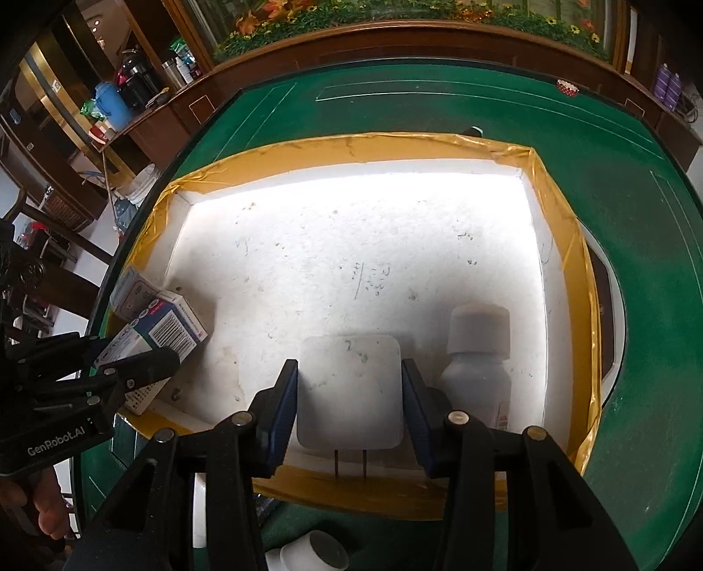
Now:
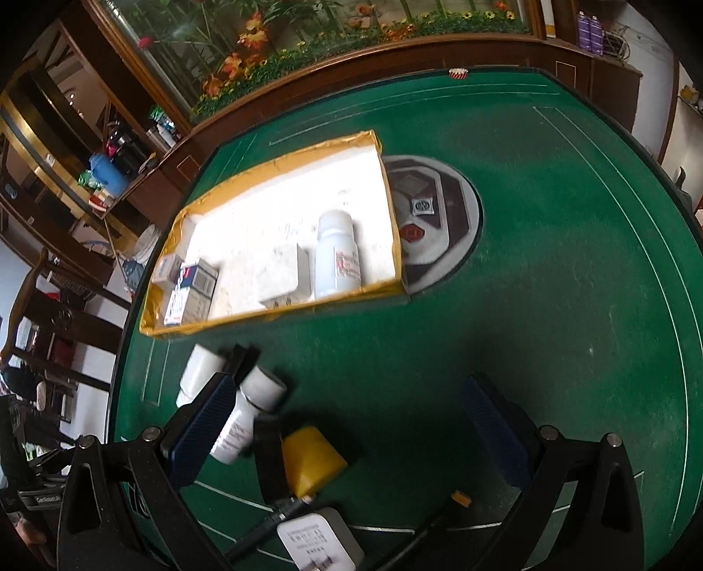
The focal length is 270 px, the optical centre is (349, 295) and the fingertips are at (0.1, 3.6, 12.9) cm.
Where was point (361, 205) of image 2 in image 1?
[503, 274]
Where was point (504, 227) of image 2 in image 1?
[640, 362]
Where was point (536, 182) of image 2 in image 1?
[667, 295]
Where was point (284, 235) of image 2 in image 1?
[351, 282]
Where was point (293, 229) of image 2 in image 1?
[371, 279]
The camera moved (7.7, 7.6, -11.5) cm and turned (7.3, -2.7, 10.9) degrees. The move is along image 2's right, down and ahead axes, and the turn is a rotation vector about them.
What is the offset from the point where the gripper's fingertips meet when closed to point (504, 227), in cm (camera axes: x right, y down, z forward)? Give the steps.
In image 1: (640, 362)
Lens distortion: too large to triangulate
Estimated depth: about 19.7 cm
Right of the camera: about 13.1 cm
Down from the camera: about -5.8 cm
From the fingertips = (right, down, depth) - fingertips = (13.1, -5.8, 19.7) - (0.1, 3.6, 12.9) = (13.0, -9.4, 6.8) cm
If I closed now, would that point be between the fingertips? no
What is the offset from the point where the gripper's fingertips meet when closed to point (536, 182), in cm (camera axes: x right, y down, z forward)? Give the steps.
In image 1: (667, 295)
Lens distortion: too large to triangulate
Estimated depth: about 20.6 cm
Right of the camera: about 18.7 cm
Down from the camera: about -11.3 cm
From the fingertips = (right, down, depth) - fingertips = (18.7, -11.3, 20.6) - (0.1, 3.6, 12.9) = (18.6, -14.9, 7.7) cm
If I closed now, would that point be between the fingertips? no
